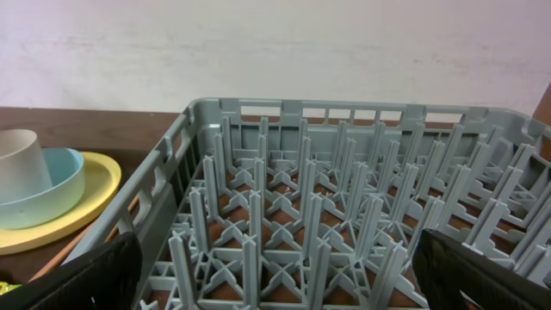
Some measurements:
Q: how about the spot at (94, 180), is it farther than 70 centimetres from the camera
Return JSON.
A: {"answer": false}
Q: How far from the camera would you say the white cup at pixel (21, 159) is in centimetres? Return JSON.
A: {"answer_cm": 29.2}
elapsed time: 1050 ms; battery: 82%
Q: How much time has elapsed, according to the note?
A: 1050 ms
Q: What is the distance between the camera and the spot at (188, 286) in centimetres? Return JSON.
A: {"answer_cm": 22.0}
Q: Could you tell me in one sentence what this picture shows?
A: A grey plastic dish rack with upright prongs sits on a brown wooden surface, with a white cup, a light blue bowl and a yellow plate to its left and a pale wall behind.
Q: Which is further off, the spot at (68, 83) or the light blue bowl at pixel (52, 194)? Return JSON.
A: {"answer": "spot at (68, 83)"}
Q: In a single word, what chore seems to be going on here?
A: Dishes
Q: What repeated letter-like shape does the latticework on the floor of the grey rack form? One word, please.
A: X
